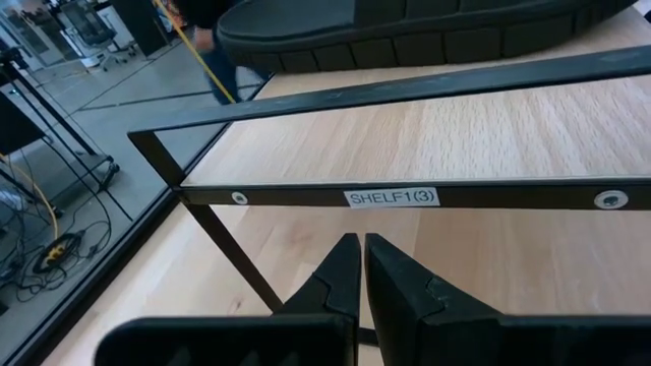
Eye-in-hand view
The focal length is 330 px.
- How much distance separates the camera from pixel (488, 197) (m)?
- 0.107 meters.
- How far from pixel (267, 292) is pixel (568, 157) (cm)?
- 19.3 centimeters.
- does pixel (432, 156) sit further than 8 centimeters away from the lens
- Yes.
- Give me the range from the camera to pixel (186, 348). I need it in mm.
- 36 millimeters.
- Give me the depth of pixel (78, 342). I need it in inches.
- 11.7 inches.
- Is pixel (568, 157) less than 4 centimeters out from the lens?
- No.
